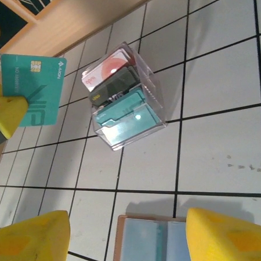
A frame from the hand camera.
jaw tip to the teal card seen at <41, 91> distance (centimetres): 16.8
